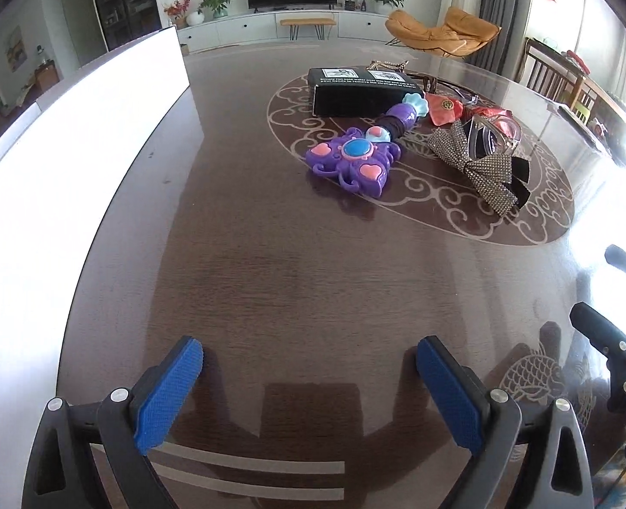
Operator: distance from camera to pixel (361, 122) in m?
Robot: 0.219 meters
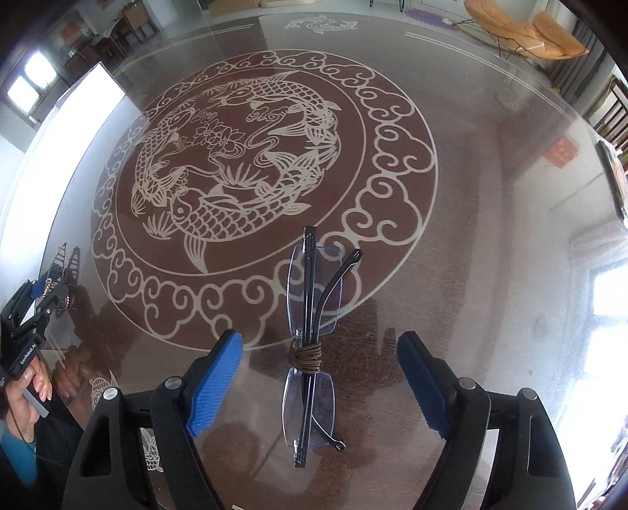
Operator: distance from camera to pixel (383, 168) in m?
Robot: 0.156 meters
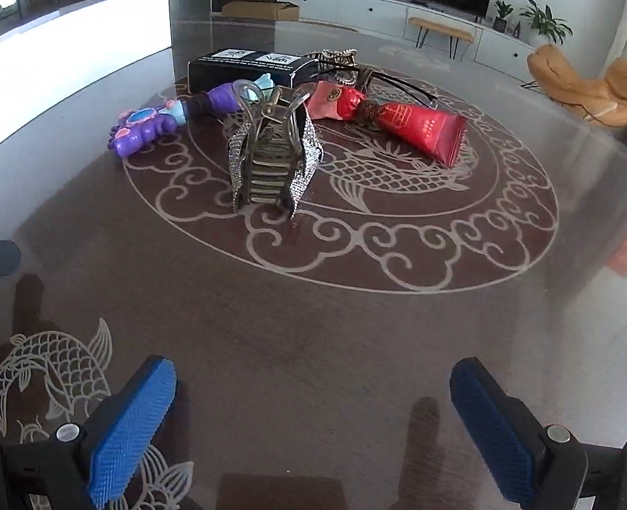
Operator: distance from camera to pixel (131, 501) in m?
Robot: 0.083 meters
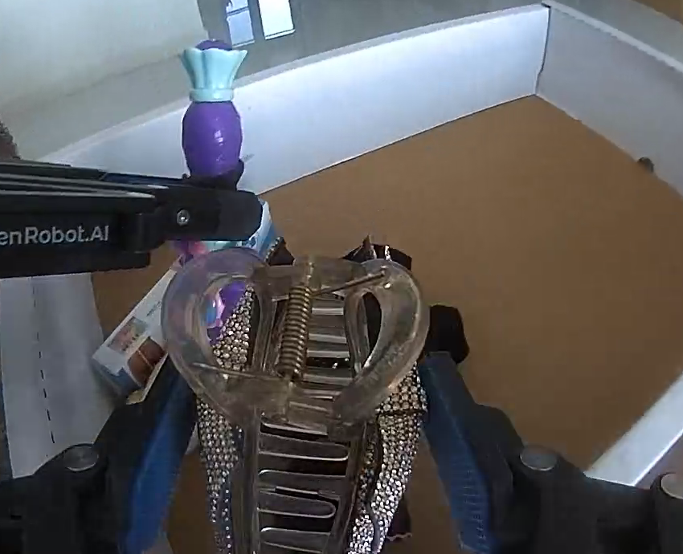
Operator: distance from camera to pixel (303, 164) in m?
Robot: 0.363 meters
